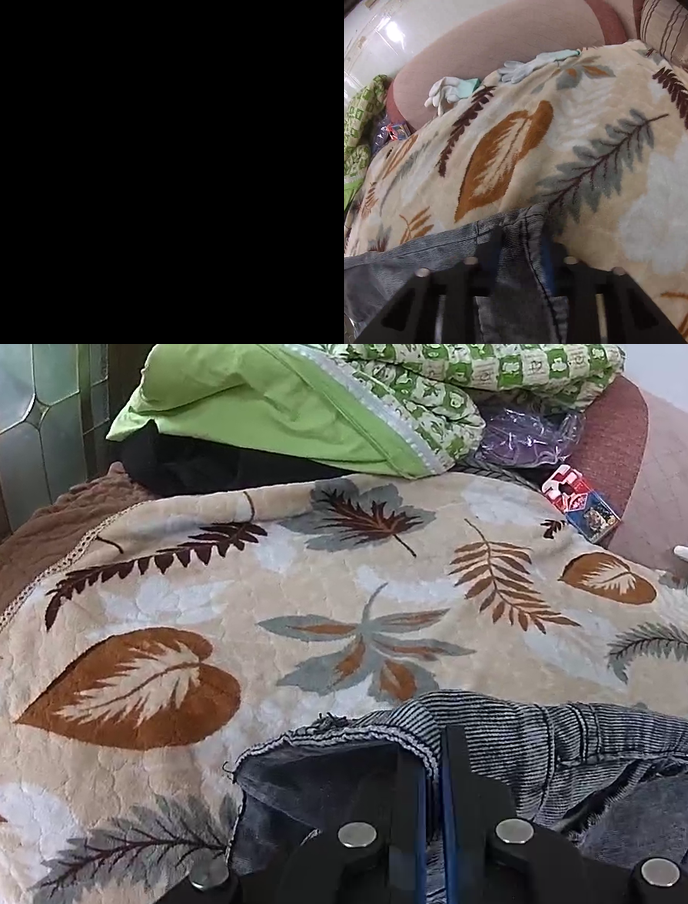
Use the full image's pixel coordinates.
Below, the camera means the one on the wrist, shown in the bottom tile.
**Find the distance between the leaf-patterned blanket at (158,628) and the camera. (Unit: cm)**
35.6 centimeters

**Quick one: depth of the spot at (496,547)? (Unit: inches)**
20.5 inches

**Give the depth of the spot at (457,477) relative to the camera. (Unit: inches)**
22.8 inches

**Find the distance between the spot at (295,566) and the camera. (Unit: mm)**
444 millimeters

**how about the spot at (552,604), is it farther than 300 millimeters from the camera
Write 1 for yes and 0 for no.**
1

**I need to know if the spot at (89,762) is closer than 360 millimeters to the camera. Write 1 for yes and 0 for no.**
1

